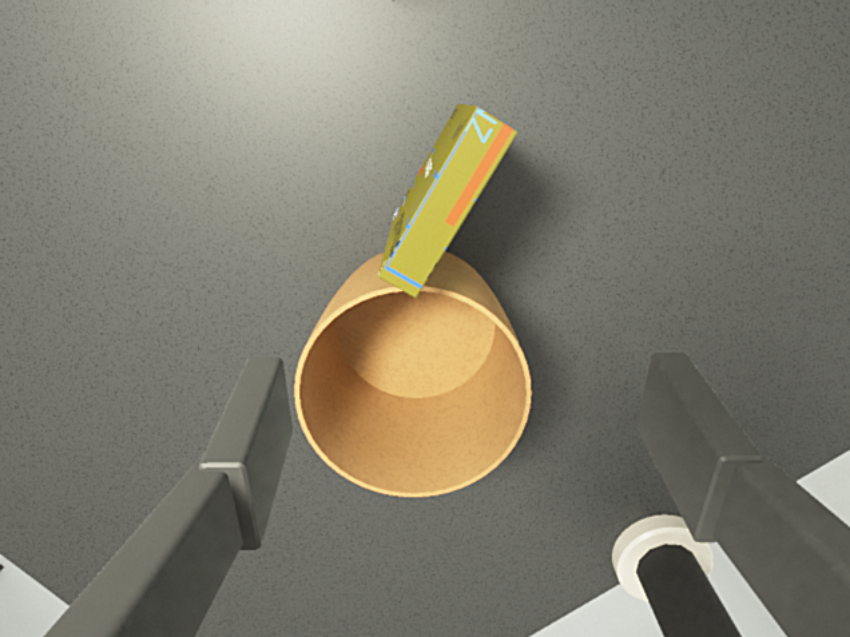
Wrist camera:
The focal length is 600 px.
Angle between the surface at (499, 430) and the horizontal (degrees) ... 89
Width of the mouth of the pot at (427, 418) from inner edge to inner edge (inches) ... 6
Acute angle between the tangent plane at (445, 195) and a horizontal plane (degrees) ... 0
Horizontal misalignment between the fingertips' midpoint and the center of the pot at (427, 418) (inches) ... 5
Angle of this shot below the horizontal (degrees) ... 70
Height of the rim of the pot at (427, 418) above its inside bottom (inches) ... 5
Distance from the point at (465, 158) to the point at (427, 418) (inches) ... 10
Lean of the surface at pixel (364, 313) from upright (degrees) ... 90
